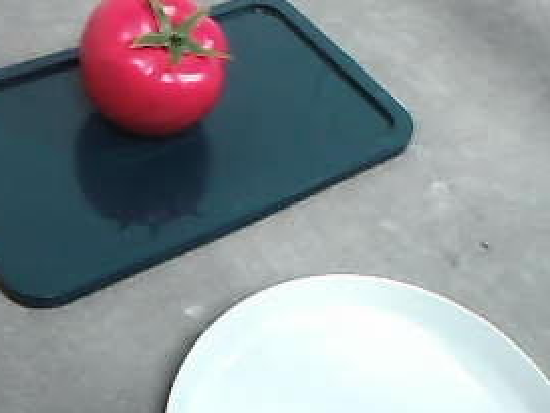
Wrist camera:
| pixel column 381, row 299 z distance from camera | 454mm |
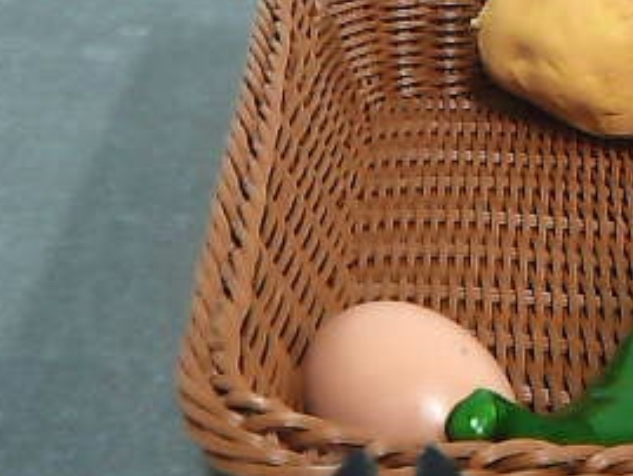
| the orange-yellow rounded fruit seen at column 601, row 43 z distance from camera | 370mm |
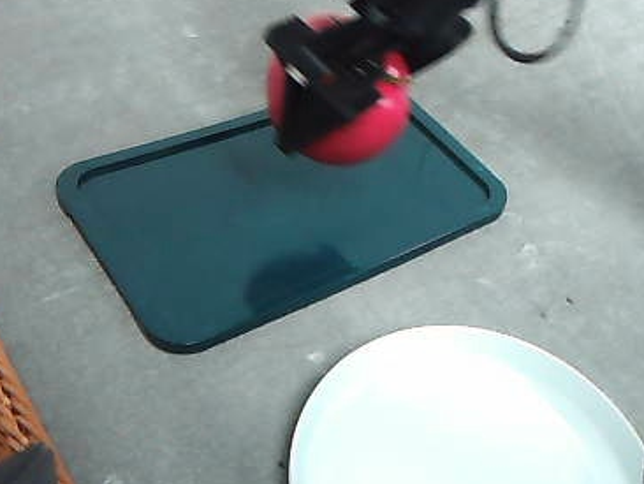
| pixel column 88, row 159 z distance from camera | 537mm |
